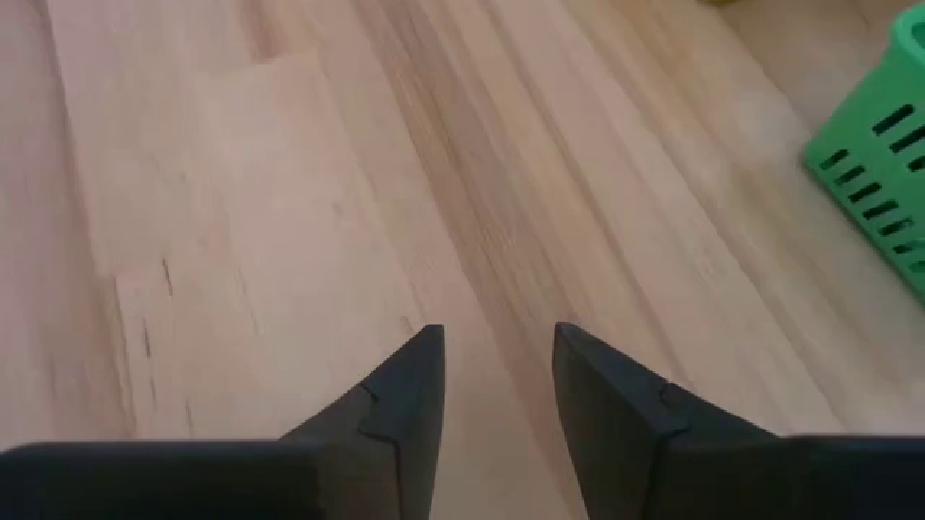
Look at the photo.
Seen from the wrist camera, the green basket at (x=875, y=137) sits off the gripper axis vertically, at four centimetres up.
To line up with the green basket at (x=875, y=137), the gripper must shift right.
